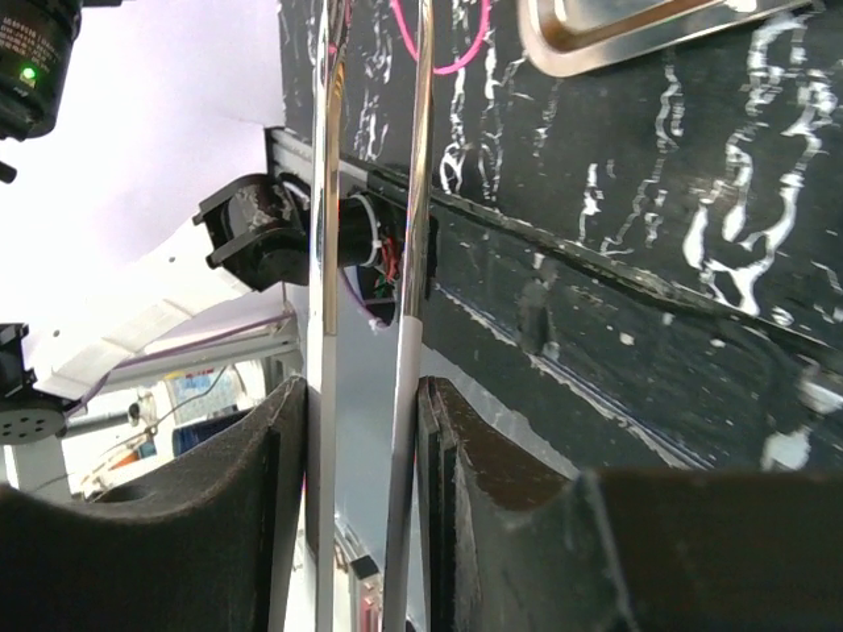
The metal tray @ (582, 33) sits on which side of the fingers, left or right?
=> Right
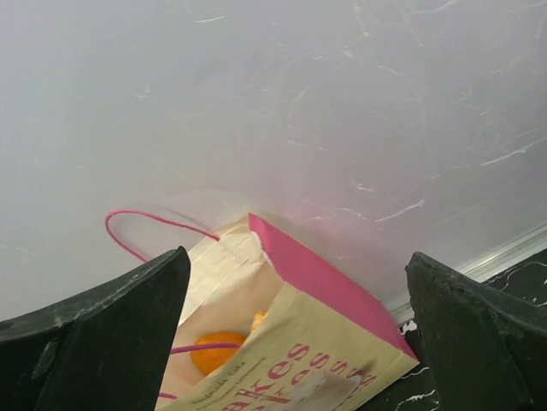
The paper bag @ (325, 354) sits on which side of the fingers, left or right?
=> Right
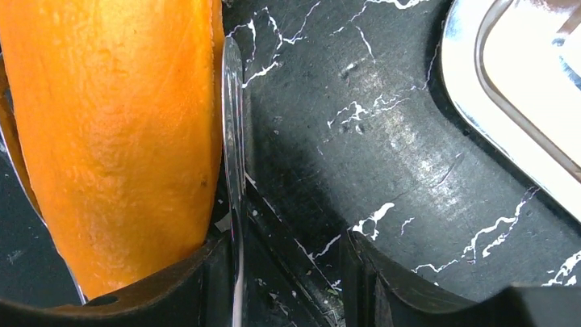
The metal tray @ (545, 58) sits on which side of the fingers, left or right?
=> Right
